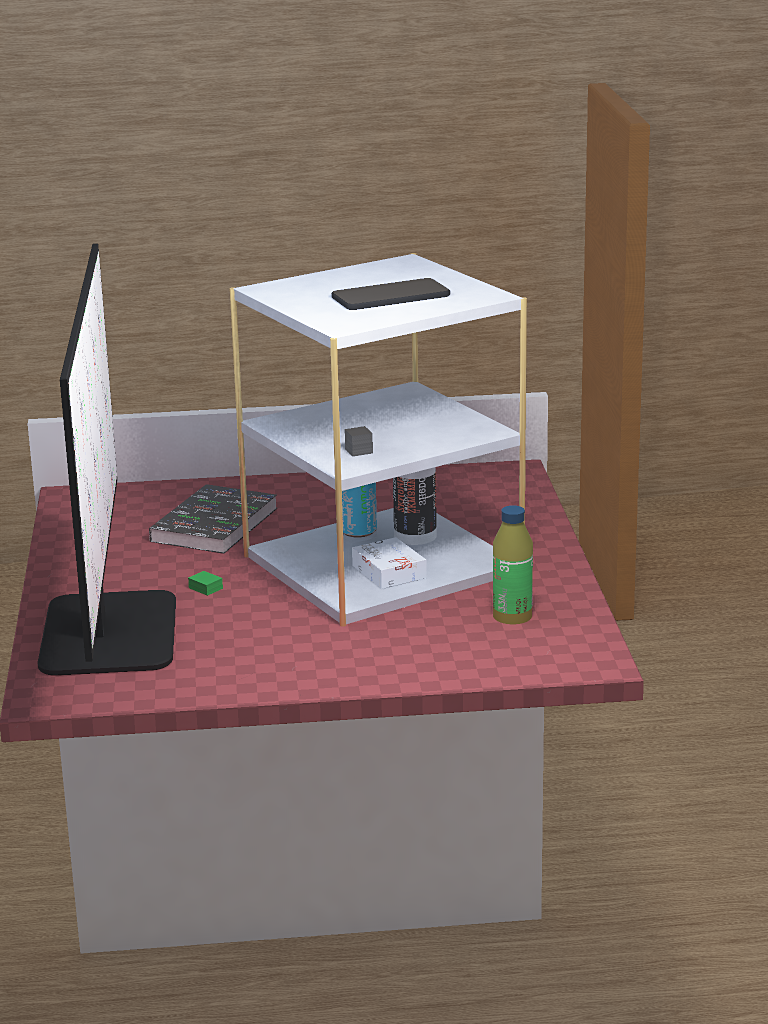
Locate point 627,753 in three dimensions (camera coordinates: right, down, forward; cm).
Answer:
(49.4, 49.0, 393.1)

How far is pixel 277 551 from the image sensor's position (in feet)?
8.951

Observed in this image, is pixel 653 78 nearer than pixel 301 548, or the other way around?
pixel 301 548

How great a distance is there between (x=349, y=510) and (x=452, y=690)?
45.6 centimetres

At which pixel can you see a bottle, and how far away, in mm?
(512,568), 2503 mm

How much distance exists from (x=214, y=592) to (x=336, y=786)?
0.733 m

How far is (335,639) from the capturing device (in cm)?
250.6

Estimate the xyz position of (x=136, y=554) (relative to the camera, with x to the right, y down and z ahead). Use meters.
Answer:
(-0.353, 0.061, 2.765)

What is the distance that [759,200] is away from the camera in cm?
489.7

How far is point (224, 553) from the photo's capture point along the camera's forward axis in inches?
108.71

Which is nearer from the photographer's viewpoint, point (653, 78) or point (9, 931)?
point (9, 931)

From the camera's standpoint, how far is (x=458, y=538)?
9.043 feet

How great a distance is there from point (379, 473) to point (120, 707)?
0.448 meters

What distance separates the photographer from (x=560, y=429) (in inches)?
197.93

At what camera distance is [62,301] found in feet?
15.179

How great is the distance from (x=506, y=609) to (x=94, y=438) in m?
0.577

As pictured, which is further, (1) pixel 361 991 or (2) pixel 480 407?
(1) pixel 361 991

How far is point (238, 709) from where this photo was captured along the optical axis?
92.51 inches
